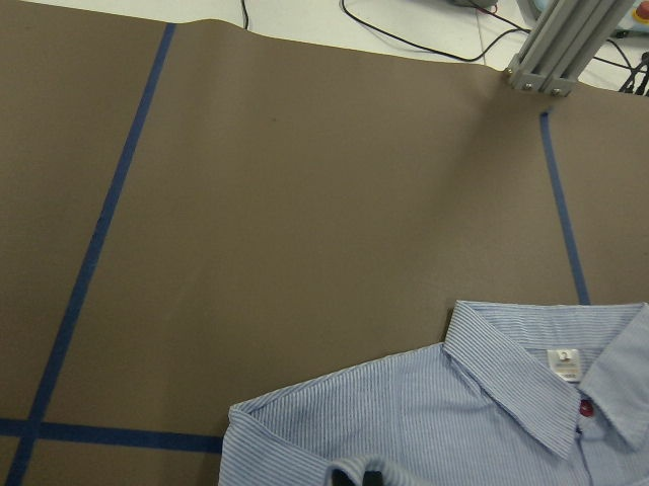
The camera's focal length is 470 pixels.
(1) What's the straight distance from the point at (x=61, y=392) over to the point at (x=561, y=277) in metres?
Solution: roughly 0.394 m
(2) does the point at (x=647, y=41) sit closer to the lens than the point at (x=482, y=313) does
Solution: No
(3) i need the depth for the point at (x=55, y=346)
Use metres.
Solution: 0.322 m or so.
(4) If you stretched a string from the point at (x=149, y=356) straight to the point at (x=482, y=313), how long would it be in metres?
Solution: Around 0.252 m, point to point.
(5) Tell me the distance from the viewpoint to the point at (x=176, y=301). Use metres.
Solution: Looks like 0.349 m.
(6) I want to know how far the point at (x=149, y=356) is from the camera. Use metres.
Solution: About 0.327 m.
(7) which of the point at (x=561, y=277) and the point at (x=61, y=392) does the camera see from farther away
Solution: The point at (x=561, y=277), it's more distant.
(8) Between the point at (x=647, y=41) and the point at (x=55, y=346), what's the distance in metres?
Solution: 0.933 m or so.
